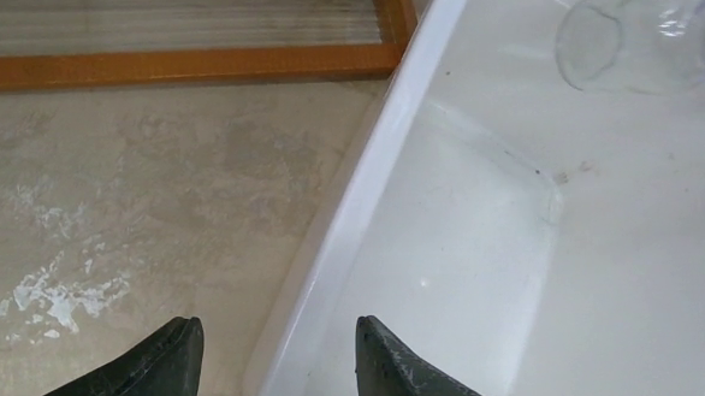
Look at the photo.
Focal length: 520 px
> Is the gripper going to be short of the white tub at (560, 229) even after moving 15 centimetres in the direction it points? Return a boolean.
true
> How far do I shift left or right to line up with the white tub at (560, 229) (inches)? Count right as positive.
+8.7
